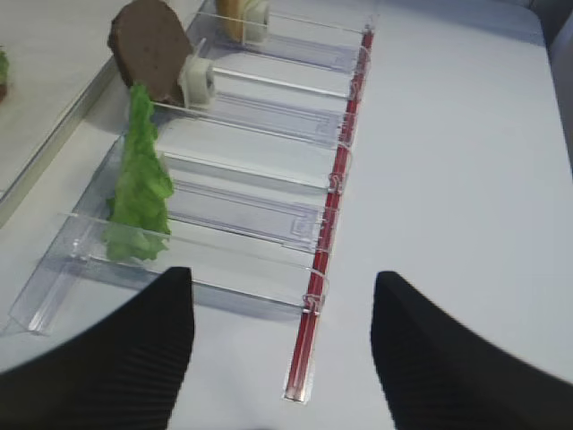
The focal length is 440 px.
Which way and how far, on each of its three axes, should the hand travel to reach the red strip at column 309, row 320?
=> right by 15 mm; down by 111 mm; forward by 135 mm
